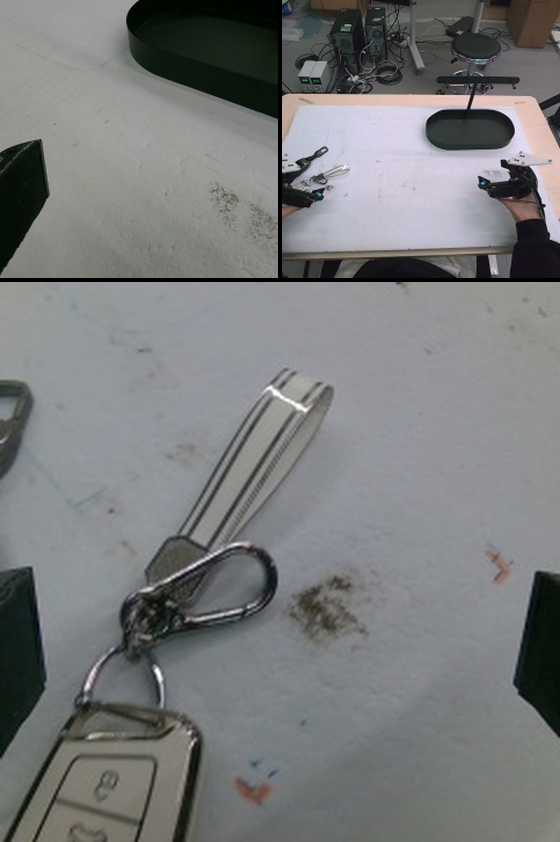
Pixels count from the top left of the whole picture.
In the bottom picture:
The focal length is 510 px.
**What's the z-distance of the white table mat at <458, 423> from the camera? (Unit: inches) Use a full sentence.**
Along the camera's viewing axis, the white table mat at <458, 423> is 7.5 inches out.

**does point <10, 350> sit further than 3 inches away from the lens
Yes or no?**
yes

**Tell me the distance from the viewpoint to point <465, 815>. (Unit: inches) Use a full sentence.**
The picture puts point <465, 815> at a depth of 5.0 inches.

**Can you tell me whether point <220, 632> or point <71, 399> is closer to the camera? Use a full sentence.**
Comparing point <220, 632> and point <71, 399>, the smaller distance from the camera belongs to point <220, 632>.

